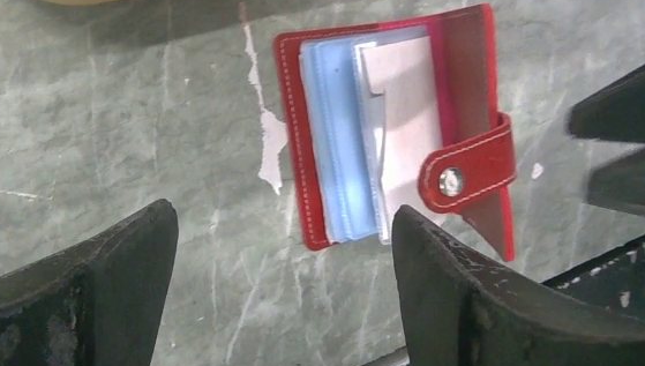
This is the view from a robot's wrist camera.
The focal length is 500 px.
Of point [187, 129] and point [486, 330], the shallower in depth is point [486, 330].
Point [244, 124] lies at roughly 224 millimeters from the camera.
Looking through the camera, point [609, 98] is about 190 millimeters away.
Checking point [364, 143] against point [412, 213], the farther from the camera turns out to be point [364, 143].
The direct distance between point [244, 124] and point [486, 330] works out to 167 millimeters.
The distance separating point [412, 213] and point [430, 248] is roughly 27 millimeters.
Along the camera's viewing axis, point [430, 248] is 107 millimeters out.
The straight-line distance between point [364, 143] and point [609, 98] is 99 millimeters.
